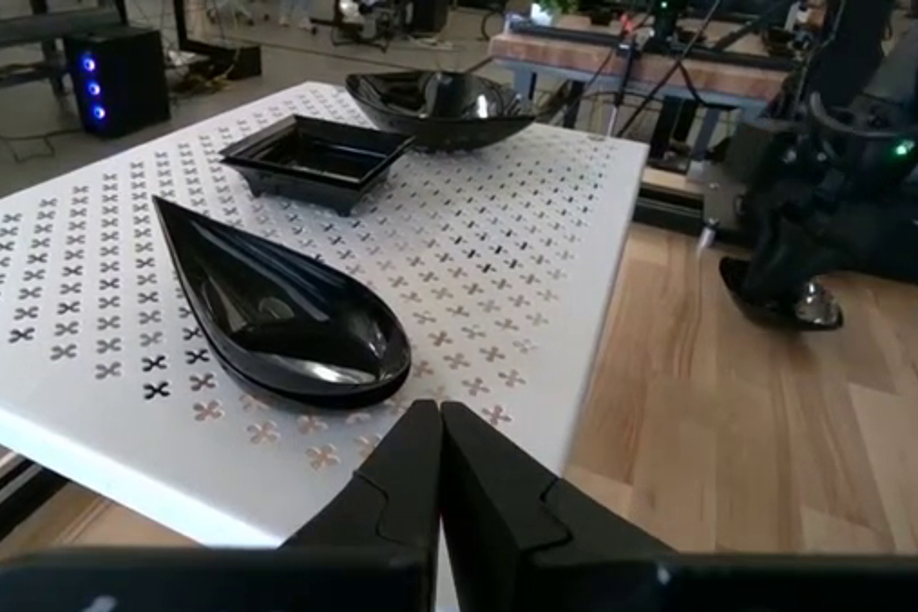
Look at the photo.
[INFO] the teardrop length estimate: 0.066 m
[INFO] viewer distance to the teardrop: 0.163 m
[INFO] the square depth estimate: 0.267 m
